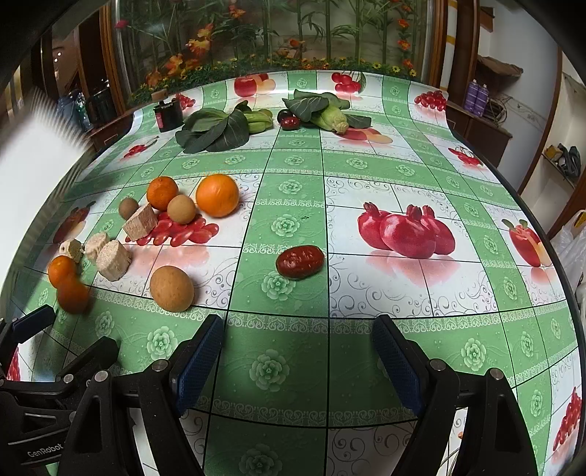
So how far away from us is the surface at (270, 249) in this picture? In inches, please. 6.0 inches
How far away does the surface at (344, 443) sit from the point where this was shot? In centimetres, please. 7.9 centimetres
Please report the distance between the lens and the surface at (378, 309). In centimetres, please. 12.5 centimetres
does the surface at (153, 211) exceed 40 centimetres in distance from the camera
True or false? false
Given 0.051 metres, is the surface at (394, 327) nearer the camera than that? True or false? false
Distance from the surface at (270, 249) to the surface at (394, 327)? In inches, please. 3.7 inches
